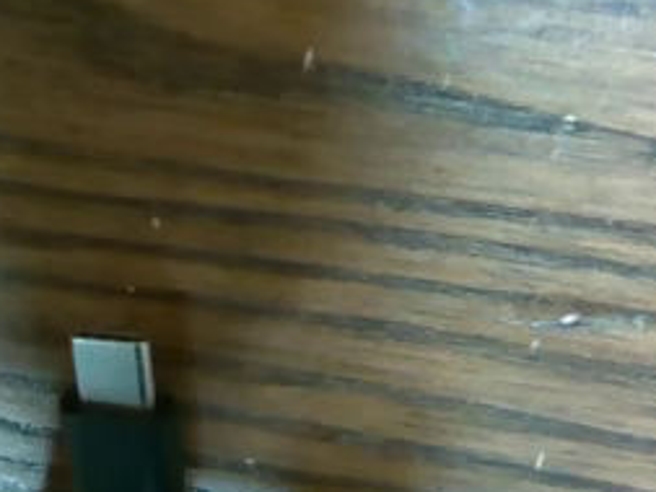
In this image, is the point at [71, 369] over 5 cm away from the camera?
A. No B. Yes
B

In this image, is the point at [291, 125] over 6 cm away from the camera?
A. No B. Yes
B

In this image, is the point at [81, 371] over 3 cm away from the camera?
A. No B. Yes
B

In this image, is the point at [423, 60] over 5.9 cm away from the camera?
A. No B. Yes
B

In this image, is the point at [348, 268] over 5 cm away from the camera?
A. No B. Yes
B

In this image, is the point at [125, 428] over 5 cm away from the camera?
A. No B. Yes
B

